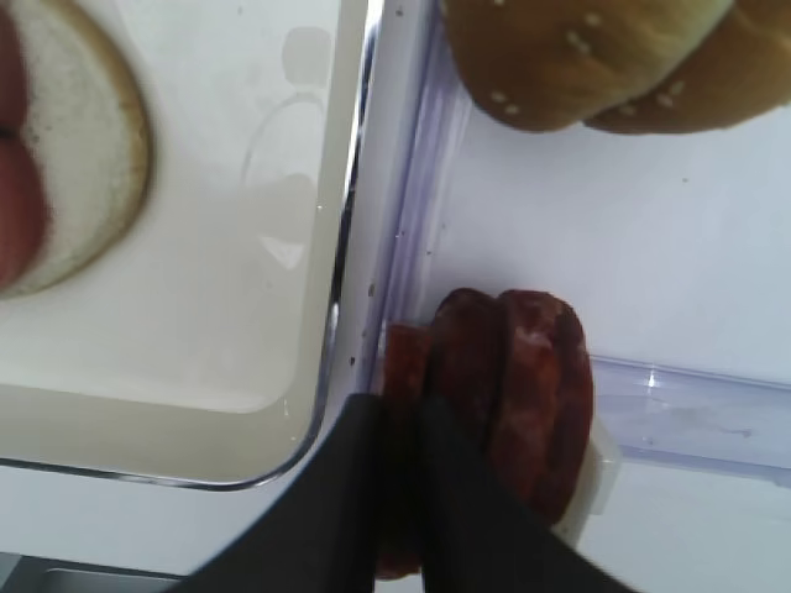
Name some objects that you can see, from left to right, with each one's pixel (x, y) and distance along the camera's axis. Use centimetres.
- red sausage: [14, 95], 14.1 cm
- red sausage: [24, 215], 14.8 cm
- sliced bread bun: [85, 130], 14.9 cm
- white tray: [190, 351], 18.5 cm
- brown sausage: [466, 362], 12.8 cm
- sliced bread bun: [530, 64], 9.2 cm
- brown sausage: [555, 488], 12.5 cm
- clear plastic container: [659, 248], 17.8 cm
- sliced bread bun: [742, 72], 9.6 cm

